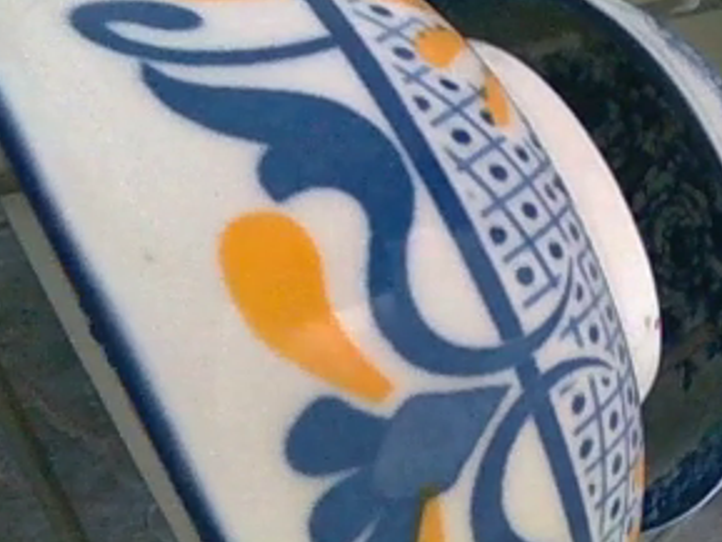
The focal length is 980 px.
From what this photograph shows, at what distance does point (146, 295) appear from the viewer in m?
0.06

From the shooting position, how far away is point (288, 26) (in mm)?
72

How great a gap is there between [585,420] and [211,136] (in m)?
0.04

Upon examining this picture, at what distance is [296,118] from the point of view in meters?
0.07

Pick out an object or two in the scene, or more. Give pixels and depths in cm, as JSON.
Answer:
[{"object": "blue-and-orange bowl", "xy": [346, 268], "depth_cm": 6.4}, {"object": "dark bowl", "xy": [683, 243], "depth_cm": 15.1}]

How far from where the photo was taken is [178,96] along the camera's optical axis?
0.209 ft

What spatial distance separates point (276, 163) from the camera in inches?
2.53

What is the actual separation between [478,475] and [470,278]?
1.4 cm

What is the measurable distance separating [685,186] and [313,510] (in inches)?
4.23

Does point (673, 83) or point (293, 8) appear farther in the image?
point (673, 83)

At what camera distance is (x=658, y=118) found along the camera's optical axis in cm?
14.7

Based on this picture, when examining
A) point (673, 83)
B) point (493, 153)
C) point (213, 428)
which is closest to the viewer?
point (213, 428)

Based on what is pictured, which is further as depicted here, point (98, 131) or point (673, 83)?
point (673, 83)

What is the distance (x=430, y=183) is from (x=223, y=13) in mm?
18

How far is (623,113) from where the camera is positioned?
15.0cm

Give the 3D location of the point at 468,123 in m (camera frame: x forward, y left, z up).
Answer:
(0.077, -0.009, 0.012)

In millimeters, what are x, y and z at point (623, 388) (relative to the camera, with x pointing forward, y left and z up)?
(81, -22, -10)

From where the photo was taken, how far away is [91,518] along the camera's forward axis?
0.721 feet
